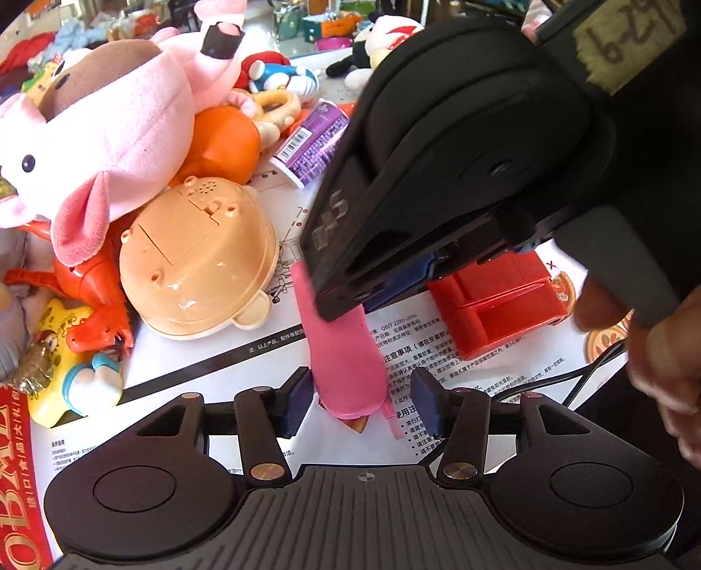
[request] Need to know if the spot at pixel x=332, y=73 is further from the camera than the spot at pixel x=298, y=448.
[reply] Yes.
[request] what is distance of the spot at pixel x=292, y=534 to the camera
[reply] About 4.4 cm.
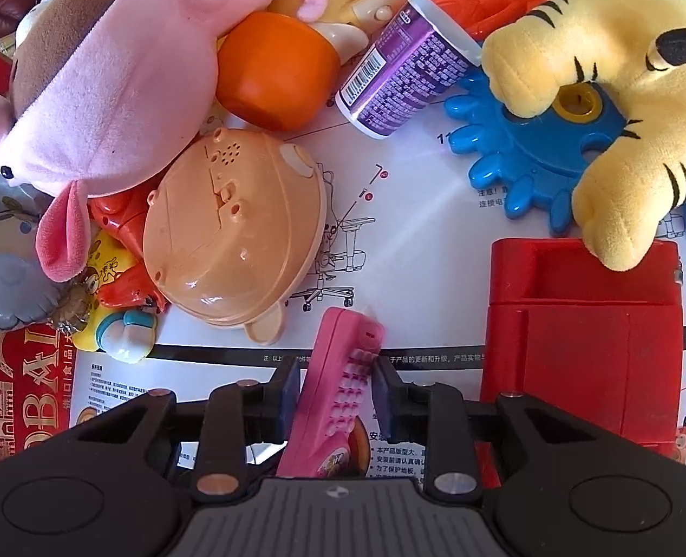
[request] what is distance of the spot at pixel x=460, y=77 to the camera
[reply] About 16.2 cm.
